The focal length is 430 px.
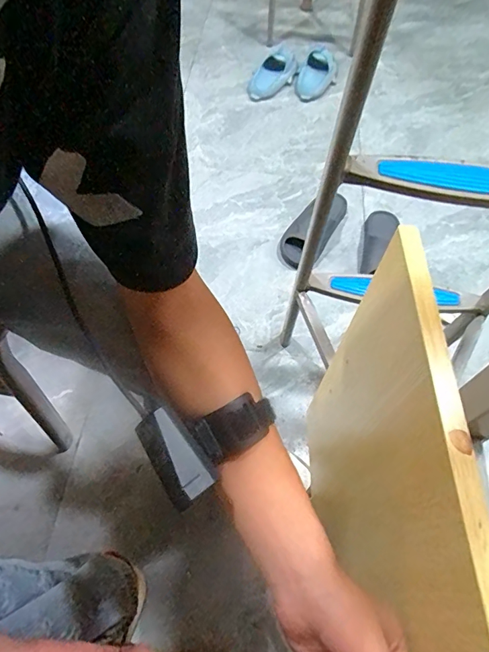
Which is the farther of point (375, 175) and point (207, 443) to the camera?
point (375, 175)

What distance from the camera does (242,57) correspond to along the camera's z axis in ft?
4.919

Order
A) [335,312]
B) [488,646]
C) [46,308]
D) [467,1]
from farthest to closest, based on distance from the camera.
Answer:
1. [467,1]
2. [335,312]
3. [46,308]
4. [488,646]

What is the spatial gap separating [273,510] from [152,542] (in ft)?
1.778

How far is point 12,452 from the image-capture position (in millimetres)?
819

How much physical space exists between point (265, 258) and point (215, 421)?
2.634ft

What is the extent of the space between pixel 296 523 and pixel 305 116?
136.7cm

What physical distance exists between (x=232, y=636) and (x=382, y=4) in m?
0.841

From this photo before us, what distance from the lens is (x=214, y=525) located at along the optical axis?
2.596ft

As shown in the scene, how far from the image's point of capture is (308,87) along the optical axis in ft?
4.722

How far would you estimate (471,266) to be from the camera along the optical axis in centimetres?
110.2

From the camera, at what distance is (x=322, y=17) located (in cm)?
174.2

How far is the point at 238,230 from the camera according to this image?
113.2cm

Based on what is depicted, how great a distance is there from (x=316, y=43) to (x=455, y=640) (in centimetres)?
180.9

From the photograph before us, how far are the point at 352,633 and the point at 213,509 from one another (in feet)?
1.821

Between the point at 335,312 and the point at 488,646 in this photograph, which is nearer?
the point at 488,646

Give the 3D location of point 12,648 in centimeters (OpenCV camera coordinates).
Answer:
(-14.1, 19.6, 26.0)

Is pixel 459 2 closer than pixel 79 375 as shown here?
No

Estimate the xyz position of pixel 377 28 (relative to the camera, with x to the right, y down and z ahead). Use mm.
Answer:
(113, -252, 361)

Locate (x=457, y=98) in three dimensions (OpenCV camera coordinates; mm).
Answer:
(730, -778, 1459)

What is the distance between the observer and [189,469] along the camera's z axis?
11.70 inches

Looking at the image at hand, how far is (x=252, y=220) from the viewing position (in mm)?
1155

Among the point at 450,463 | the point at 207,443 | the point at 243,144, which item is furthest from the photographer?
the point at 243,144
